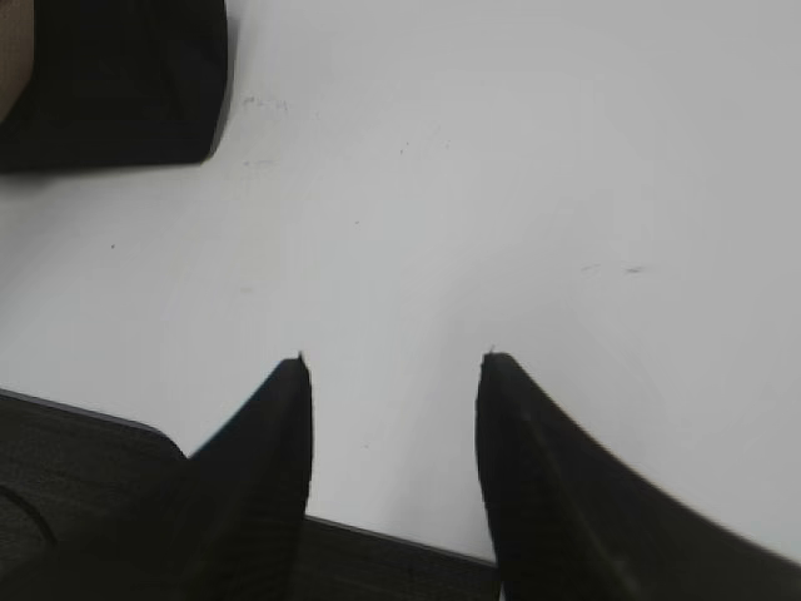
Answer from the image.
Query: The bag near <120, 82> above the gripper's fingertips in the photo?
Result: yes
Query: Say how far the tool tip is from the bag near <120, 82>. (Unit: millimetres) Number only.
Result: 318
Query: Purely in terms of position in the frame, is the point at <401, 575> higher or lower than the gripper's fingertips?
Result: lower
